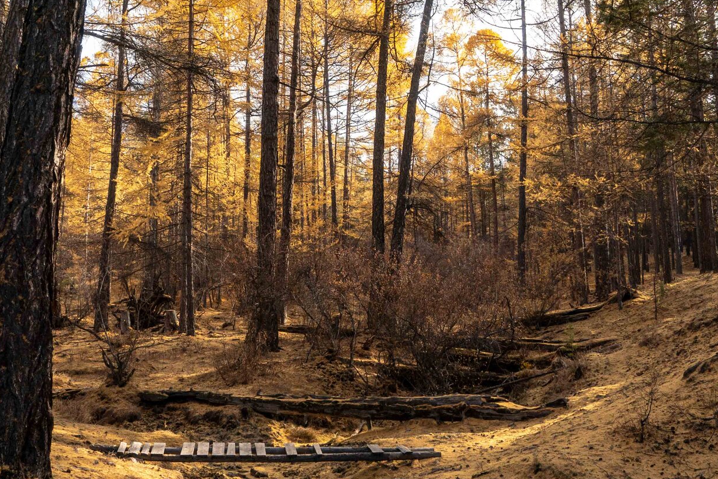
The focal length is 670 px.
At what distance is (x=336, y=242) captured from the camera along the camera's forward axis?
12881 mm

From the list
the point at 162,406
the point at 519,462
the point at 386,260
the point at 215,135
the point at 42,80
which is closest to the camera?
the point at 42,80

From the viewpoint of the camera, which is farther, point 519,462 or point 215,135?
point 215,135

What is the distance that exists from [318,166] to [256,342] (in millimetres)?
21931

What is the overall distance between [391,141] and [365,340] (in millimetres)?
16450

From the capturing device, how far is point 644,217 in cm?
2393

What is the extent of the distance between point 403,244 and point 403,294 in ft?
15.9

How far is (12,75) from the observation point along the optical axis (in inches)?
173

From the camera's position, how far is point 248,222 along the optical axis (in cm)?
2172

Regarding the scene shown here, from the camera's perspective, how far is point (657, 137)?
5.02 m

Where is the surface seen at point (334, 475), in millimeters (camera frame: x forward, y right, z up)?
(7778, -277, -2513)

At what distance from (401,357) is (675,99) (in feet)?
24.2

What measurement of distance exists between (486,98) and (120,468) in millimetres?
17588

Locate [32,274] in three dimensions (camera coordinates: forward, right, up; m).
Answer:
(4.35, -2.10, -0.21)

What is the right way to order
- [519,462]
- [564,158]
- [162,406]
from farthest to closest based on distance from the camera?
1. [564,158]
2. [162,406]
3. [519,462]

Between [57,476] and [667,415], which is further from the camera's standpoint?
[667,415]

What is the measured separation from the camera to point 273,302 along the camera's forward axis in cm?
1188

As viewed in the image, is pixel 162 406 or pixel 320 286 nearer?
pixel 162 406

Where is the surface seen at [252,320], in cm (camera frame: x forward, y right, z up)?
(1171, -183, -131)

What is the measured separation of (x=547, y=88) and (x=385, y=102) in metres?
4.32

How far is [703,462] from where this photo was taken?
239 inches

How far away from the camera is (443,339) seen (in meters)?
10.7

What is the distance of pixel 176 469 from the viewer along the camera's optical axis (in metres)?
6.97
